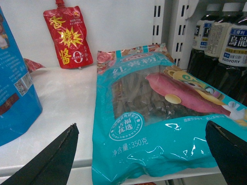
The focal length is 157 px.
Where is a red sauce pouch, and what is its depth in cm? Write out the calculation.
Location: (67, 36)
Edge pixels: (52, 39), (86, 28)
Span in pixels = √((86 - 52)² + (39 - 28)²) = 36 px
Actual span ≈ 9.0 cm
Distance from the camera = focal length × actual span / span in pixels = 157 × 9.0 / 36 = 39.2 cm
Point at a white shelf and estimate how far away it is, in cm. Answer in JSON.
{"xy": [66, 99], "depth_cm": 29.5}
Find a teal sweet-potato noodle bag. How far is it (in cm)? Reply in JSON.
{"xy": [161, 115], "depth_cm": 17.9}
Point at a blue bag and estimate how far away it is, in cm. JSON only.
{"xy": [15, 80], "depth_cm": 21.3}
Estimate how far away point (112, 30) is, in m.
0.426
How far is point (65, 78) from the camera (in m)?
0.376
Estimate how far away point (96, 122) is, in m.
0.209
